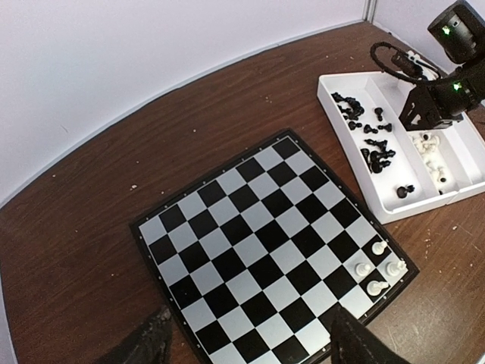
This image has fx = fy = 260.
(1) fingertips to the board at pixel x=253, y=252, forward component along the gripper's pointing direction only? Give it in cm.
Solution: 18.0
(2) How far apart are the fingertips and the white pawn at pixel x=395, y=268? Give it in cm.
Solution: 24.5
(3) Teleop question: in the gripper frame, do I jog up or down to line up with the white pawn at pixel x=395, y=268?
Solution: down
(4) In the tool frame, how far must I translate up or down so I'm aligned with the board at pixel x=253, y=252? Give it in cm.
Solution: down by 10.6
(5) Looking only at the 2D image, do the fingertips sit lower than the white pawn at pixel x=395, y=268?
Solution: yes
